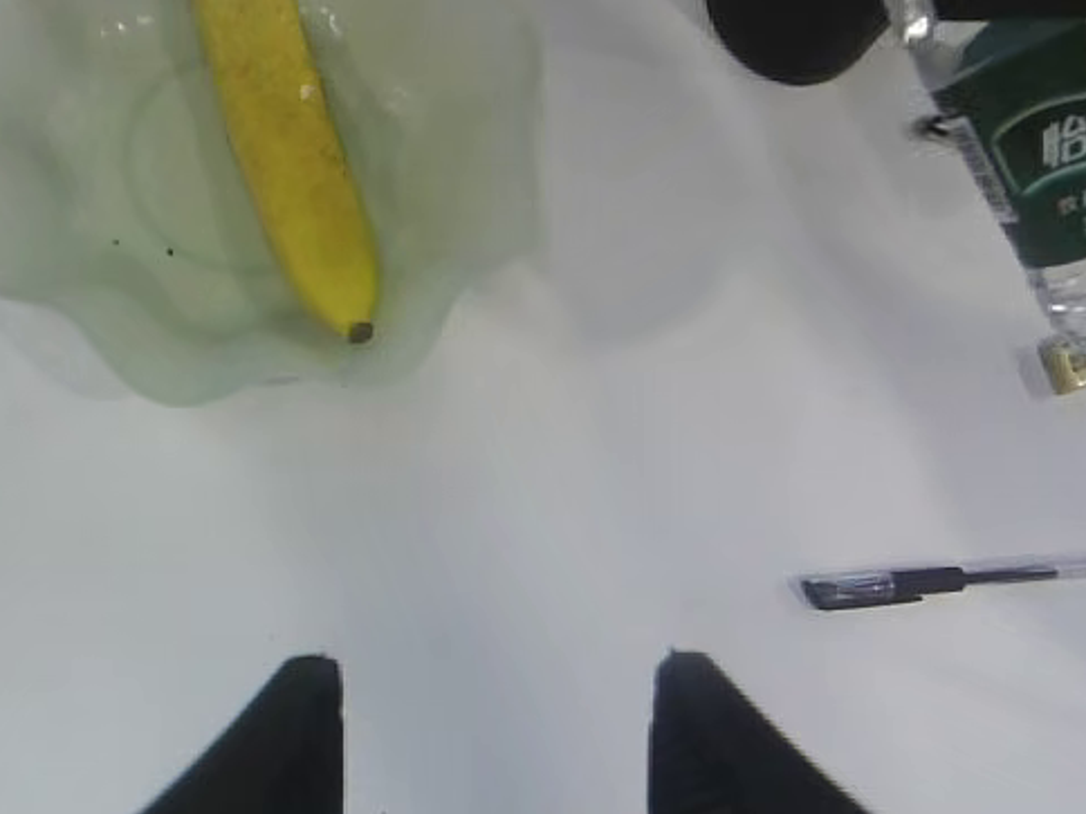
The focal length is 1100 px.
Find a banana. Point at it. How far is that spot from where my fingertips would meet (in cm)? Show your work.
Where the fingertips would meet: pixel (500, 734), depth: about 12.0 cm
Banana: pixel (290, 155), depth: about 39.7 cm
Forward = object depth - fingertip depth = 39.7 - 12.0 = 27.7 cm
Right of the fingertips: about -7.0 cm
Down from the fingertips: about -13.5 cm
Distance = sqrt(forward^2 + right^2 + down^2) = sqrt(27.7^2 + (-7.0)^2 + (-13.5)^2) = 31.6 cm
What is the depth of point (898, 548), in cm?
45.5
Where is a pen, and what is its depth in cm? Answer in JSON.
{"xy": [889, 586], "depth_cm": 44.5}
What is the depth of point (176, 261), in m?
0.415
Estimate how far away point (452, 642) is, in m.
0.412
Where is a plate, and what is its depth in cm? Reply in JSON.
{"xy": [97, 205], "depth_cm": 41.2}
